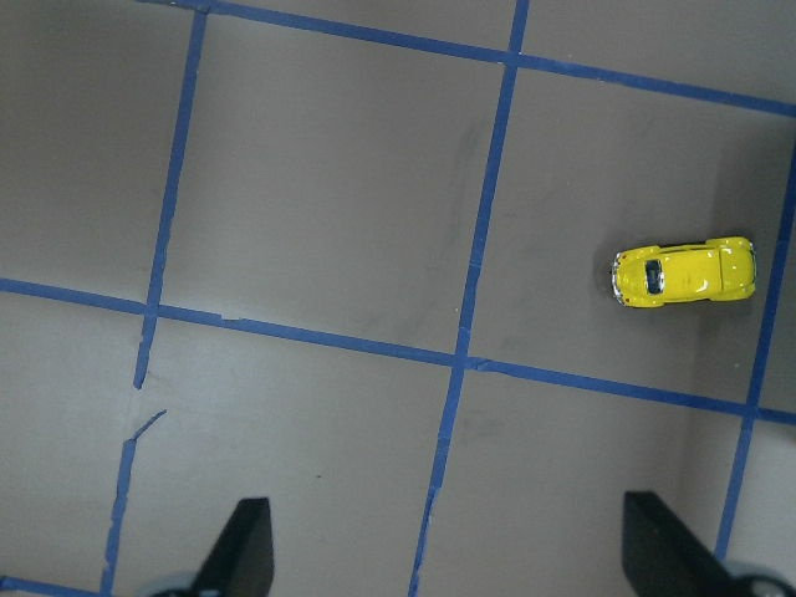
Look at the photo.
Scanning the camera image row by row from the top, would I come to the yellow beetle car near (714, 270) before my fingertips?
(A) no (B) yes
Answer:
B
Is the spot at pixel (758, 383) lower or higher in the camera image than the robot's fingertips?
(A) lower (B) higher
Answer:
B
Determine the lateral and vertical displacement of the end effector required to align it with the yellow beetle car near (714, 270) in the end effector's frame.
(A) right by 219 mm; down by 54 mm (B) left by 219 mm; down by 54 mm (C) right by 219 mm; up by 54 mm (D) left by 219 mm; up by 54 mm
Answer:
C
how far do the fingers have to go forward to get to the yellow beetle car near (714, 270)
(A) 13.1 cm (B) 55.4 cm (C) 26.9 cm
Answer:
C
